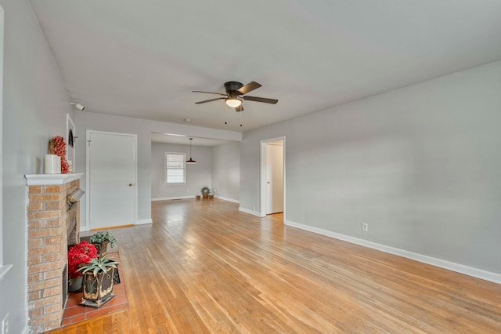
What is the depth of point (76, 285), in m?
2.424
